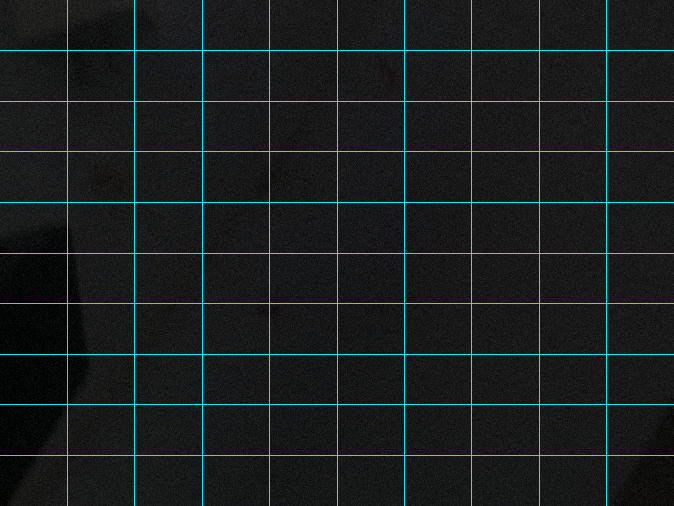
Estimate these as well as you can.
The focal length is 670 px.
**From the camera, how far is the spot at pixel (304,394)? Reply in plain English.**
It's 25.2 centimeters away.

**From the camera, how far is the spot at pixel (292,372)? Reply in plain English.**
Around 25.2 centimeters.

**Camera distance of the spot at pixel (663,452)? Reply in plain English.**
About 24.9 centimeters.

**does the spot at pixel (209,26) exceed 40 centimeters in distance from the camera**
Nope.

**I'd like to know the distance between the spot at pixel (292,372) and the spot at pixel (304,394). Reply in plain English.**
Just about 0.9 centimeters.

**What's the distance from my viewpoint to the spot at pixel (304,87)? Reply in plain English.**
Somewhere near 24.4 centimeters.

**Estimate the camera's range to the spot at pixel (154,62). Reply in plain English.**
It's about 25.1 centimeters away.

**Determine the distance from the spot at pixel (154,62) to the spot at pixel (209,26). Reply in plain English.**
~2.5 centimeters

